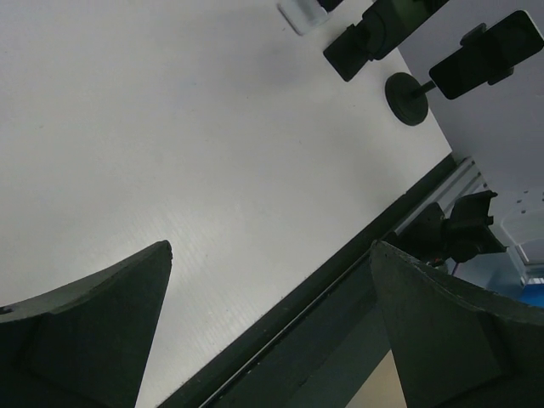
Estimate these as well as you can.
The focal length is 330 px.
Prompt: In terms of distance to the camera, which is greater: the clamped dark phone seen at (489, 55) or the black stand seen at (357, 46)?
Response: It's the black stand.

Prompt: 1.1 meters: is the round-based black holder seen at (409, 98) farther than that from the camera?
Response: no

